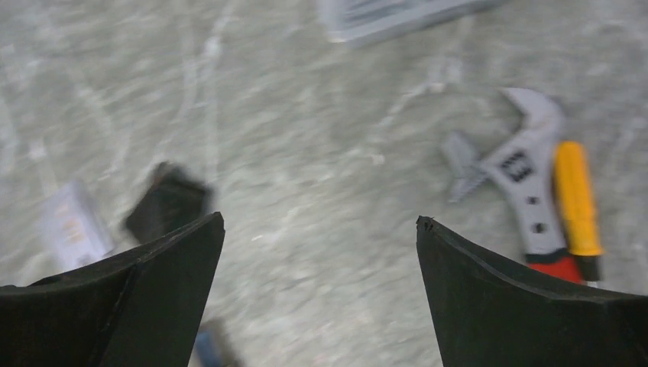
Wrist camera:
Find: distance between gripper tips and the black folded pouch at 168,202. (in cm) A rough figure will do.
22 centimetres
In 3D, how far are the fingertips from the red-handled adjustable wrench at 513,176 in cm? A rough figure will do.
17 centimetres
